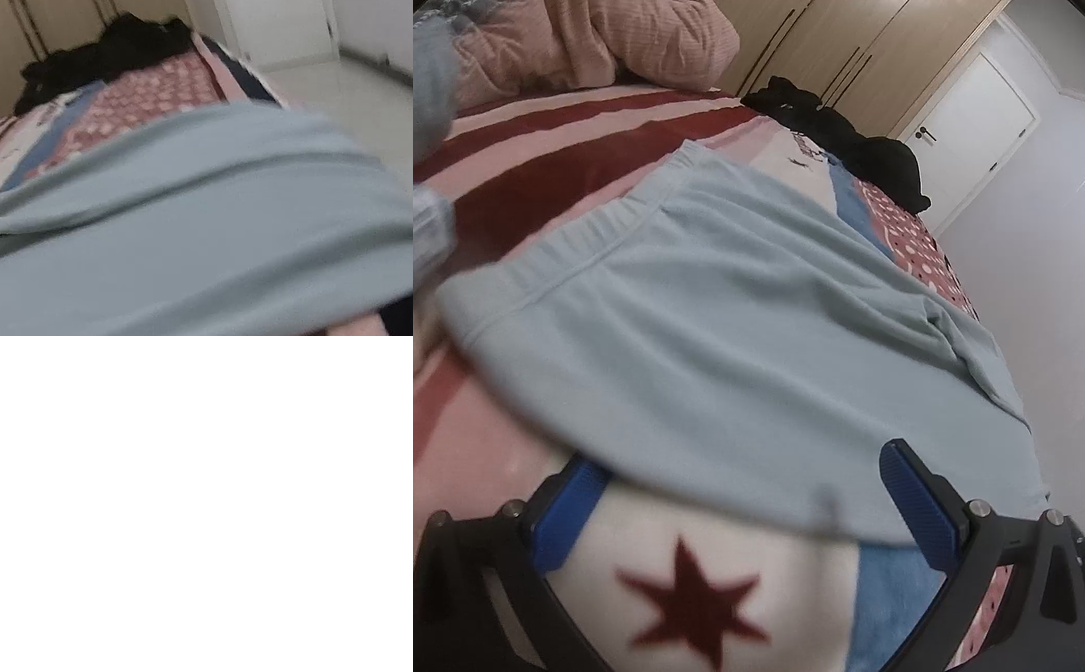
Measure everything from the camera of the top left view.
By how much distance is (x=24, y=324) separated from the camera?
0.650ft

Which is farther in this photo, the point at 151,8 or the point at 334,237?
the point at 151,8

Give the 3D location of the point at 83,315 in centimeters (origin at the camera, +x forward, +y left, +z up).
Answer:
(19.1, 7.5, -8.8)

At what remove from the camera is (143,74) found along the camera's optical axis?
84.5 cm

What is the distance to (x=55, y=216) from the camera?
0.948 ft

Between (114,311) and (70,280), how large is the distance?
0.06 meters

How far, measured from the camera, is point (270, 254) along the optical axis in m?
0.20

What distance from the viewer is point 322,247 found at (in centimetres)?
19.1

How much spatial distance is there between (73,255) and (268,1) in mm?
2661

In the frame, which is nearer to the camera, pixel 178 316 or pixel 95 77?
pixel 178 316

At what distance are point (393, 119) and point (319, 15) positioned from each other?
1415 millimetres

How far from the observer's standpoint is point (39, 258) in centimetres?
26.2

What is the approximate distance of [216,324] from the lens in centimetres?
15.9

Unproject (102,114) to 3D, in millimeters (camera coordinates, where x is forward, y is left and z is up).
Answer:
(643, 192, 107)

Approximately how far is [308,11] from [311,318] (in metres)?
2.82

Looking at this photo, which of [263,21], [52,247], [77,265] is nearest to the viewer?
[77,265]

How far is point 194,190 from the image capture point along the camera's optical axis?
0.922 ft

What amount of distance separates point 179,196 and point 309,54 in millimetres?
2735

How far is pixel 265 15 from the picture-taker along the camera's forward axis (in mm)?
2509

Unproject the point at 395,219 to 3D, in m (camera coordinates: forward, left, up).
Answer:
(0.197, -0.120, -0.025)

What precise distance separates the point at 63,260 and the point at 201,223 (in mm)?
113

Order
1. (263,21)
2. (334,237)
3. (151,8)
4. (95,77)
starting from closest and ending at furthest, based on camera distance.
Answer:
(334,237) < (95,77) < (151,8) < (263,21)
